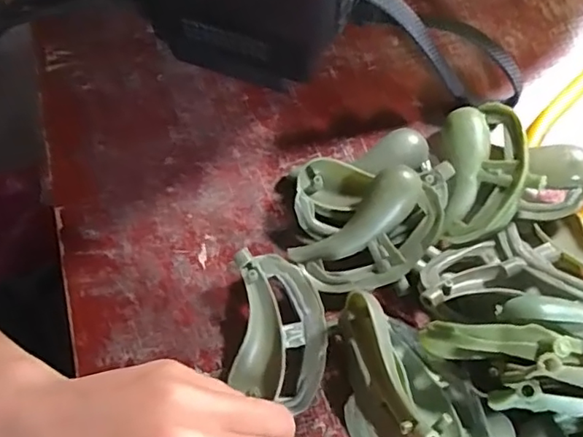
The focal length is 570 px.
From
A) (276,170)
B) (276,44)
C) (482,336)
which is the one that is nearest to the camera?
(482,336)

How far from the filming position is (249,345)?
0.775ft

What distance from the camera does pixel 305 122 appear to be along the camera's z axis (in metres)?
0.276

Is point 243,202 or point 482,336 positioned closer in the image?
point 482,336

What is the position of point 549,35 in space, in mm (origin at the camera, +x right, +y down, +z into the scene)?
(134, -95, 296)

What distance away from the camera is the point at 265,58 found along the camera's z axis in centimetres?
25.5

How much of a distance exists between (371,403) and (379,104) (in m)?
0.143

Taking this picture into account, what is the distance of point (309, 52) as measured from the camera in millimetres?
240

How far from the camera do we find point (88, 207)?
0.261 metres

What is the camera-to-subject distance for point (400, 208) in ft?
0.801

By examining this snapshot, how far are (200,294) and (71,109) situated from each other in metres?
0.113

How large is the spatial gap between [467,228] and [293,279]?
79mm

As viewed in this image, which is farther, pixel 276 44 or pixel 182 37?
pixel 182 37

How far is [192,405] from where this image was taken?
0.604ft

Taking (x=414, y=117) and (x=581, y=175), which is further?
(x=414, y=117)

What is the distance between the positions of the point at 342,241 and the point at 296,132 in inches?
2.44

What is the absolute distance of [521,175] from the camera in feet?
0.793

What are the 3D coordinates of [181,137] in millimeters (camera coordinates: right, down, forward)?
(-53, -39, 274)

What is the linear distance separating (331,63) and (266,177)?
6.9cm

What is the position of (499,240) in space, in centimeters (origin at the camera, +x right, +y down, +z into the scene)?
(9.1, 1.0, 24.7)

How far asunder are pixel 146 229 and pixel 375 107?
0.125 meters

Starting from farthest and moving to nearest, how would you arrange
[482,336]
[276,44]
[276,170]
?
[276,170], [276,44], [482,336]

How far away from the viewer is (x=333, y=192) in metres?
0.258
